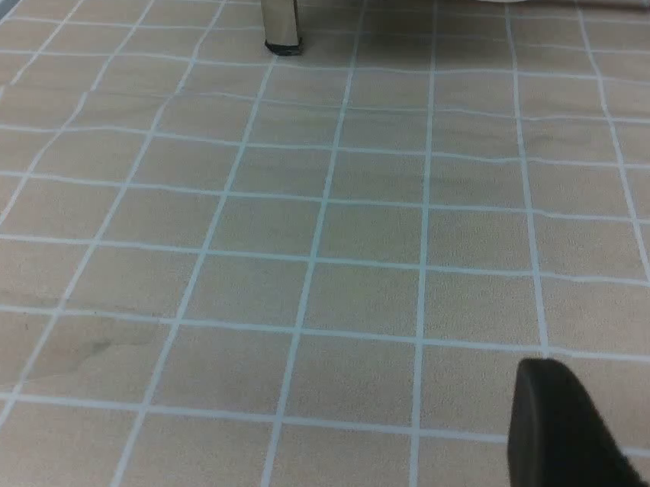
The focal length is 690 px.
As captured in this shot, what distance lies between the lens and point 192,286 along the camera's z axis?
28.9cm

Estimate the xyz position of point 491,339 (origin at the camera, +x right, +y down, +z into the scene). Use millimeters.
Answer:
(65, 37, 265)

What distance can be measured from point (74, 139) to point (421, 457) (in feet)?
0.802

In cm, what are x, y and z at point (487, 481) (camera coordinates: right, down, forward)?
(5.3, 7.8, 22.5)

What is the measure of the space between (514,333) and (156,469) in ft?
0.461

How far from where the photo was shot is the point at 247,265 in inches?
11.66

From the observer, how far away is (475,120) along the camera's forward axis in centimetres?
36.9

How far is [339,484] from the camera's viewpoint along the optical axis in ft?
0.739

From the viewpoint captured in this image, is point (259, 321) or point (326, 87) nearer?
point (259, 321)

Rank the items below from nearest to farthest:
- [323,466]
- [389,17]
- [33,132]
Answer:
[323,466] → [33,132] → [389,17]

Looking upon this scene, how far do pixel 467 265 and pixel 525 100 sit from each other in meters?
0.135

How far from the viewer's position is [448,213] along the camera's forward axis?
1.041 ft

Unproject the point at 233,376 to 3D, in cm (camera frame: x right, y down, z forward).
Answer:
(-3.4, 4.9, 25.6)

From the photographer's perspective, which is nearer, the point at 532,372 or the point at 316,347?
the point at 532,372

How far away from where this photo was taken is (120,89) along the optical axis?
396 mm

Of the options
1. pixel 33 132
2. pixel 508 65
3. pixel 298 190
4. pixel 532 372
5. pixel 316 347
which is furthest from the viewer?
pixel 508 65

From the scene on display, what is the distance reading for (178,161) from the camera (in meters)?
0.348

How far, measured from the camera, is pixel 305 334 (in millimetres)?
269

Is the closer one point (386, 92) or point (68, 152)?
point (68, 152)

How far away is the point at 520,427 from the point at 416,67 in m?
0.331

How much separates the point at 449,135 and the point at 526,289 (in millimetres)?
110

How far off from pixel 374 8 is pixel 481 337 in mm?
276

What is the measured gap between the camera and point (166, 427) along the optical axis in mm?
242
